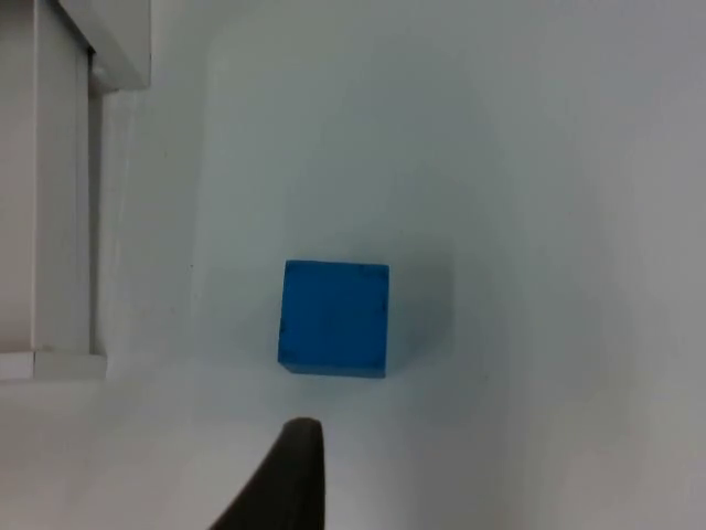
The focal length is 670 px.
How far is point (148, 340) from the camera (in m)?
0.367
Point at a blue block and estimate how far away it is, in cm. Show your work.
Pixel: (334, 303)
Endpoints: (281, 315), (386, 321)
Size in the image = sqrt((386 - 281)^2 + (321 - 315)^2) = 105 px
Actual size: about 4.9 cm
Depth = focal length * actual size / size in the image = 670 * 4.9 / 105 = 31.3 cm
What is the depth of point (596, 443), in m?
0.340
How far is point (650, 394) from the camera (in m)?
0.344
